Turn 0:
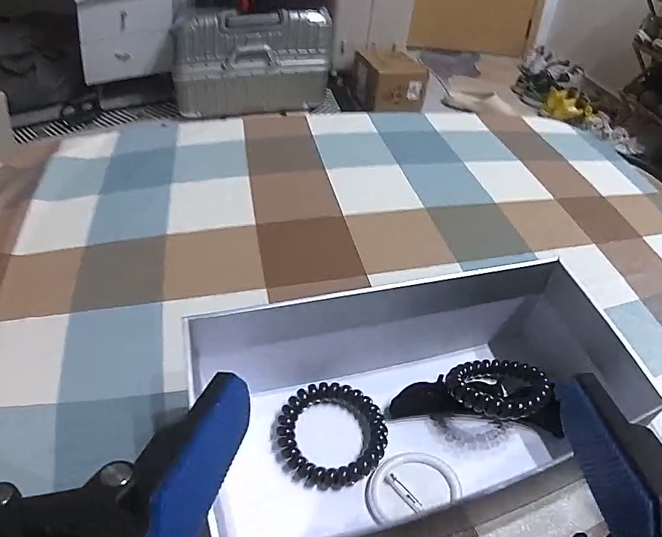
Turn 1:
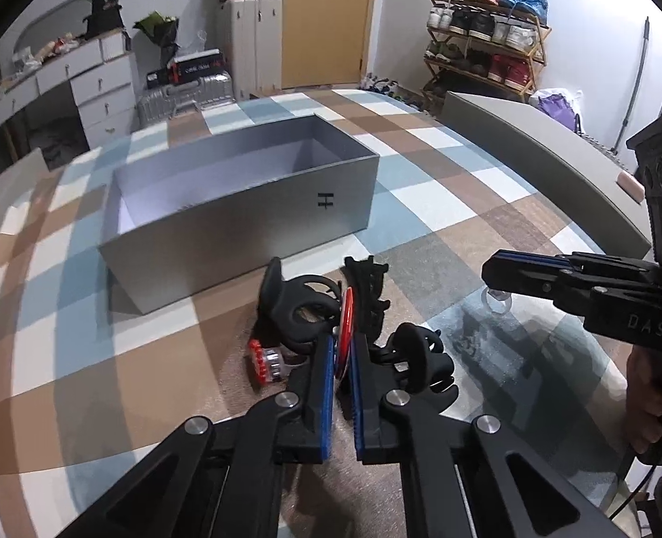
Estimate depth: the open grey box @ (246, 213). ~158 millimeters.
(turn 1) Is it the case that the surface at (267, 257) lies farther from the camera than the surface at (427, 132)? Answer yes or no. No.
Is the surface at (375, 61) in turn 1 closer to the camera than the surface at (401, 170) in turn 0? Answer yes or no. No.
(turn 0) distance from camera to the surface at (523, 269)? ~209 millimeters.
